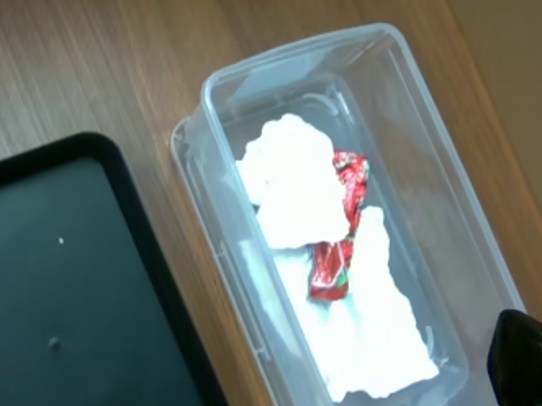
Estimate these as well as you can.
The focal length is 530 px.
**Question:** How far across, left or right, is the black tray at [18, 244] from the jaws? Measure in centimetres. Format: JSON Count left as positive.
**Answer:** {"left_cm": 16.3}

**Question:** Along the tool's pointing axis, how far past the tip is the black tray? Measure in centimetres. Format: JSON
**Answer:** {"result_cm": 25.3}

